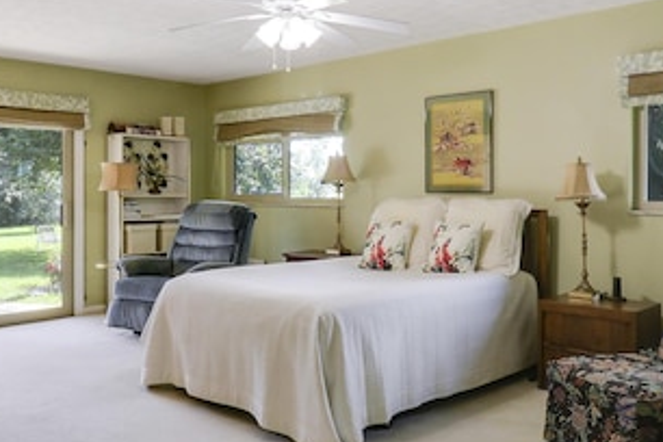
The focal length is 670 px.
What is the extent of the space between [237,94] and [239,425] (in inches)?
171

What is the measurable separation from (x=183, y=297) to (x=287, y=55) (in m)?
2.69

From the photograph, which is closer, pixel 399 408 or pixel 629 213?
pixel 399 408

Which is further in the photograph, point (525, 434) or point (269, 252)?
point (269, 252)

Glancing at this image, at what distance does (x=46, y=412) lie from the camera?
3698 millimetres

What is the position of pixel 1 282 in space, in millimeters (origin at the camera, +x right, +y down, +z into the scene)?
(-2952, 556, 6114)

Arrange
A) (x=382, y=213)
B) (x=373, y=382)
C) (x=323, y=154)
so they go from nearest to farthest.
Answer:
(x=373, y=382)
(x=382, y=213)
(x=323, y=154)

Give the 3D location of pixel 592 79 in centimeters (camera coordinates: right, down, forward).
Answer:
(171, -92, 435)

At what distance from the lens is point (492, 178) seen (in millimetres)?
4917

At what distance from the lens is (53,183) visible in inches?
254

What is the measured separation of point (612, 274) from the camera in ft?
14.1

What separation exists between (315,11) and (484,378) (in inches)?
89.7

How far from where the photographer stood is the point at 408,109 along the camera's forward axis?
544 cm

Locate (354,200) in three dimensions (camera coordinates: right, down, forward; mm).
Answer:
(206, -177, 5888)

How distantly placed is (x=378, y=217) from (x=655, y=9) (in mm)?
2249

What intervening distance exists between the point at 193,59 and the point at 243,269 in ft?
8.37

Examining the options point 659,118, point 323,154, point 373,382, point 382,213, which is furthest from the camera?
point 323,154

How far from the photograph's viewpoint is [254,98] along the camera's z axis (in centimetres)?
688

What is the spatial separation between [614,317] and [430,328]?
1.04m

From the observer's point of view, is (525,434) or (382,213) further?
(382,213)

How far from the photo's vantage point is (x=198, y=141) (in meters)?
7.42

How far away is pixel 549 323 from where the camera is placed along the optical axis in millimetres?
3983

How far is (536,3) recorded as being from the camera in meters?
4.18
